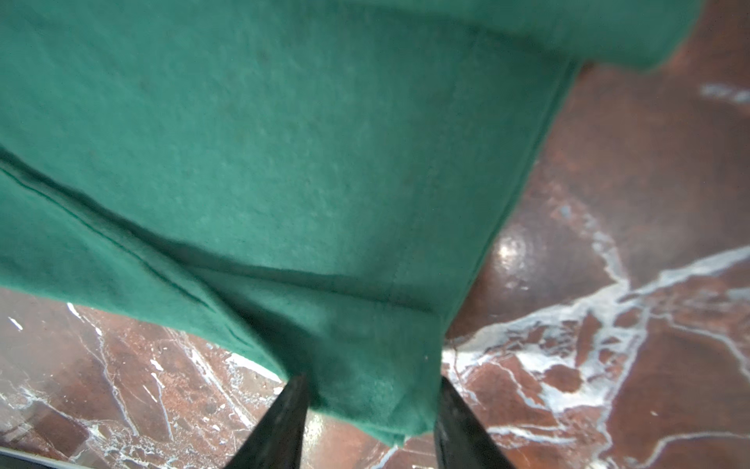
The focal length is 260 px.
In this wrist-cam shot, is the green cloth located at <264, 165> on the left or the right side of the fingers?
Left.
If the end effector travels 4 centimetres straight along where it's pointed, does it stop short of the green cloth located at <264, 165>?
No.
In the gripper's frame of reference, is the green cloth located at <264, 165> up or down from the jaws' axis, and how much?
Up by 6.9 centimetres.
